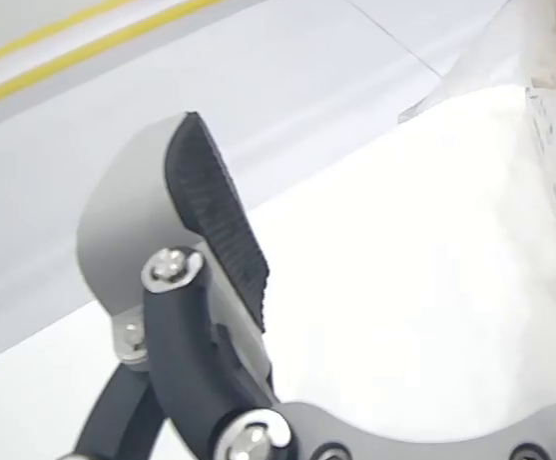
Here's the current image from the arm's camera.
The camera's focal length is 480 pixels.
### Where along the depth axis is point 246,135, counting from the camera? Answer in a sentence.
It's about 132.5 centimeters away.

### How distant is point 227,75 from point 246,135? Answer in a sentence.
I'd say 29.4 centimeters.

### how far away is point 354,251 from the camera in this shot
Answer in a sentence.
I'd estimate 28.5 centimeters.

### Tell me: point 187,394 or point 227,75, which is nearer the camera? Tell me briefly.
Point 187,394, I think.

### At what distance from the camera does point 378,377 appear? Tell me briefly.
Looks like 24.4 centimeters.

